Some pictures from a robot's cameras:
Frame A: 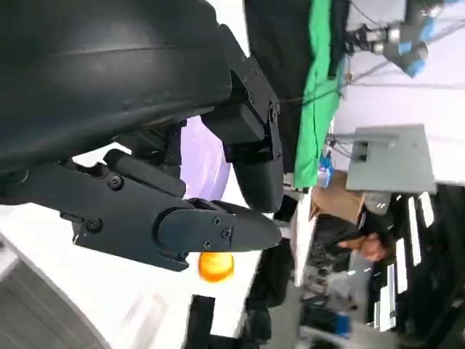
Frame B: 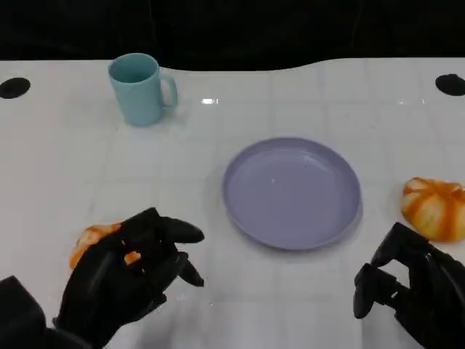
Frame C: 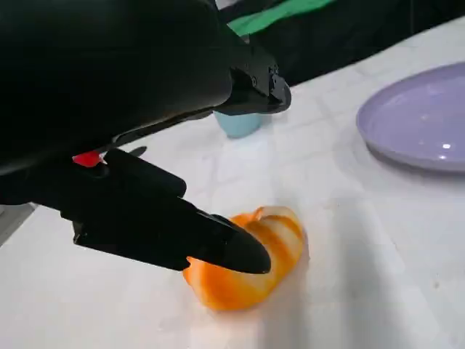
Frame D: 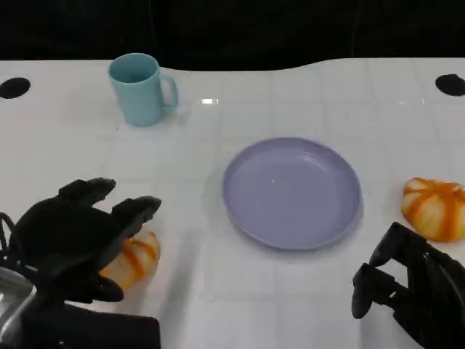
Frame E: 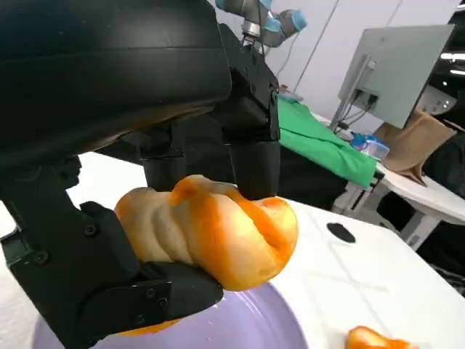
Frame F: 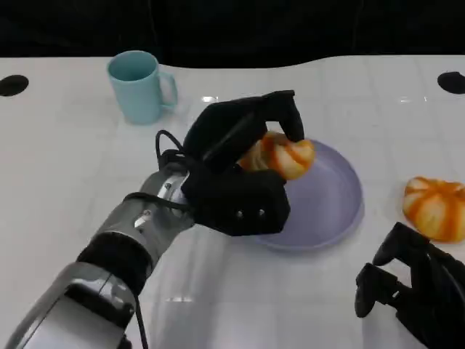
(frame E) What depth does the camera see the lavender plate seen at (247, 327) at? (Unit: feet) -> ~0.9 feet
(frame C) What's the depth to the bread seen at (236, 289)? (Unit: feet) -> ~0.7 feet
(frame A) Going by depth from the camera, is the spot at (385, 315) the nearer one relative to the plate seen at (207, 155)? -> no
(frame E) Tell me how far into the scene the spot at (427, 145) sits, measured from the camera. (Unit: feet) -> ~3.2 feet
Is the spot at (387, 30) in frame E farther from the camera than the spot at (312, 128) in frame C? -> yes
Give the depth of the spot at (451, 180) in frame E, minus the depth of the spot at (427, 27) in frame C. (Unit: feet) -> 1.8 feet
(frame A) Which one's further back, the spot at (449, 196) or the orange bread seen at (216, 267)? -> the spot at (449, 196)
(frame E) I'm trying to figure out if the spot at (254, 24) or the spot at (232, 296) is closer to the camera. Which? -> the spot at (232, 296)
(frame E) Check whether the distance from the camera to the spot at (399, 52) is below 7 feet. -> yes
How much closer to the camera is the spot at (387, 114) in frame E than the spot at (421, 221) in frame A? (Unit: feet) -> 11.4 feet
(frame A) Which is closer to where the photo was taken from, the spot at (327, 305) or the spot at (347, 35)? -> the spot at (347, 35)
